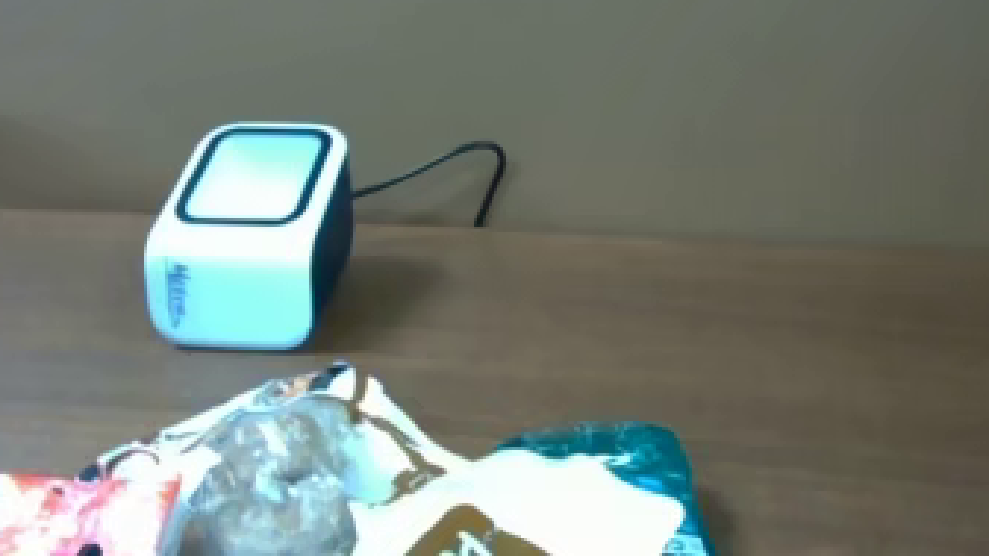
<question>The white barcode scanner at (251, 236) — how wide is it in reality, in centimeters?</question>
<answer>The width across the white barcode scanner at (251, 236) works out to 10.6 cm.</answer>
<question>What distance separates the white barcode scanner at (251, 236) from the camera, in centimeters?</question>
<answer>The camera is separated from the white barcode scanner at (251, 236) by 48.4 cm.</answer>
